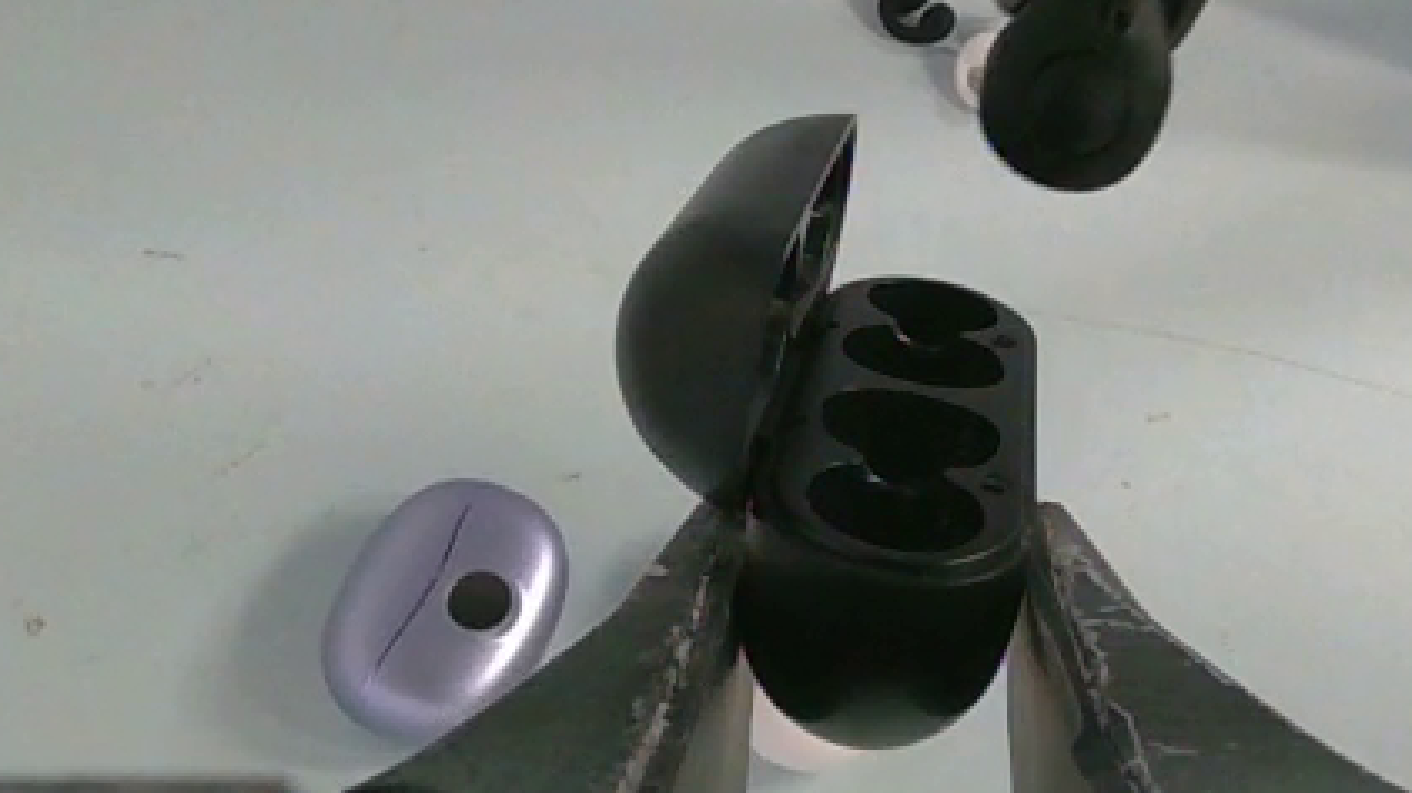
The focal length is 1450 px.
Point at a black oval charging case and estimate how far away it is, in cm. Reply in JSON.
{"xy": [834, 403], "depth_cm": 12.9}
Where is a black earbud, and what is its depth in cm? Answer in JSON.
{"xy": [915, 18], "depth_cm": 48.4}
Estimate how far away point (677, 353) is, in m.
0.12
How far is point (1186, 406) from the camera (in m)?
0.43
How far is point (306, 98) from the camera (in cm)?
42.1
